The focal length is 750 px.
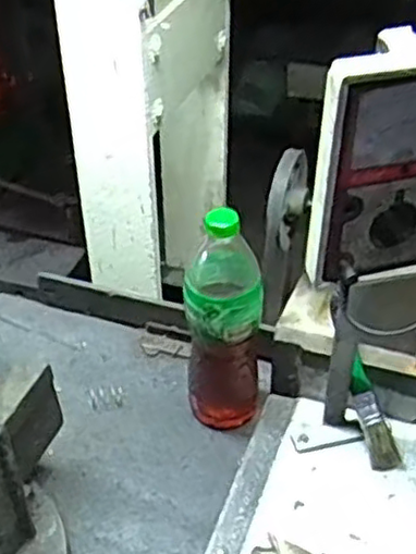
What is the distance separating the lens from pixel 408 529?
702 millimetres

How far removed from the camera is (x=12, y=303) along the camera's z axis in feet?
3.31

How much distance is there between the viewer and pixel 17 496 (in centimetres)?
64.6

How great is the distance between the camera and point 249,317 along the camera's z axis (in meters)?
0.75

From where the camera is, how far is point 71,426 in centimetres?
84.8

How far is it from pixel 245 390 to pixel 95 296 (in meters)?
0.27

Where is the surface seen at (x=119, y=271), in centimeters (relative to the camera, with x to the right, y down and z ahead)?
(-12.9, -0.5, 109.1)

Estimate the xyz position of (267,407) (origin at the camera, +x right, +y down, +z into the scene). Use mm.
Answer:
(67, 150, 842)

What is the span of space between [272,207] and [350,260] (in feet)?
1.25

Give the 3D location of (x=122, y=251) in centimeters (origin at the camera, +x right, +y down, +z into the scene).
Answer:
(-12.2, -3.2, 106.9)

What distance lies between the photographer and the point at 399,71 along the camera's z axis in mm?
521

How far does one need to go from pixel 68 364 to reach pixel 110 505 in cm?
22.3

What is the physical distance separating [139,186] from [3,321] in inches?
9.94

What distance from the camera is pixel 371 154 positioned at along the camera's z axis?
1.830ft

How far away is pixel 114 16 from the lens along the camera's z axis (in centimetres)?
86.5

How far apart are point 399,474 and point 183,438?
0.787 ft

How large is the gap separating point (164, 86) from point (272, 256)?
0.829ft

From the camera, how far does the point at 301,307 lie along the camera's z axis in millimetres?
1089
